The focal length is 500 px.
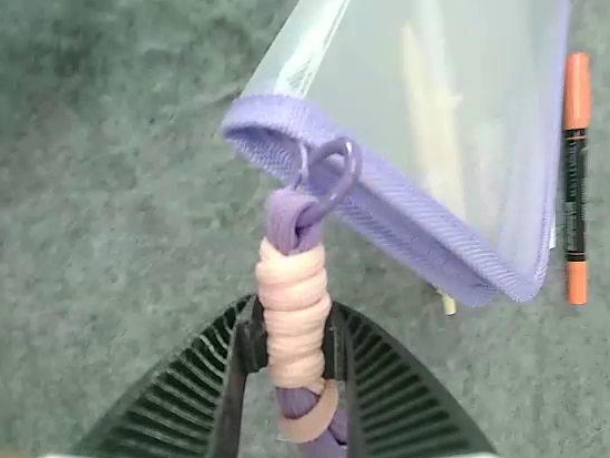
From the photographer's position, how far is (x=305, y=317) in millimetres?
112

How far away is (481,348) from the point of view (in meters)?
0.27

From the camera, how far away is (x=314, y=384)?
112 mm

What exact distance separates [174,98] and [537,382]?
0.25m

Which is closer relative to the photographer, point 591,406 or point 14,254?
point 14,254

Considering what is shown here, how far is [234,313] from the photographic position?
0.12 m

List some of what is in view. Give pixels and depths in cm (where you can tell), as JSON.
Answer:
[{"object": "pouch", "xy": [441, 110]}, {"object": "orange marker", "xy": [576, 177], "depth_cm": 28.2}]

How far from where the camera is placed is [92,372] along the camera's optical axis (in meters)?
0.21

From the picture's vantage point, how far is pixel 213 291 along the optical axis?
0.740ft

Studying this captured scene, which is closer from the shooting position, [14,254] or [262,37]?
[14,254]

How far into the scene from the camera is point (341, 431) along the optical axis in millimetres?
114

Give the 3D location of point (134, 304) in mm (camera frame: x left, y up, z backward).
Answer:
(72, -32, -216)

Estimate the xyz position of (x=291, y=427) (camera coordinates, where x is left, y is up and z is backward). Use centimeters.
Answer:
(0.3, -4.4, -11.1)

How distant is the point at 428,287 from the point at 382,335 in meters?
0.15

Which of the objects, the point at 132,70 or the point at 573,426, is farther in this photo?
the point at 573,426

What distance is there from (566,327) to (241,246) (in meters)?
0.20

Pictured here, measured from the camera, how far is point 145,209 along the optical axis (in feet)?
0.71

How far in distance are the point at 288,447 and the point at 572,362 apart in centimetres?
17.8
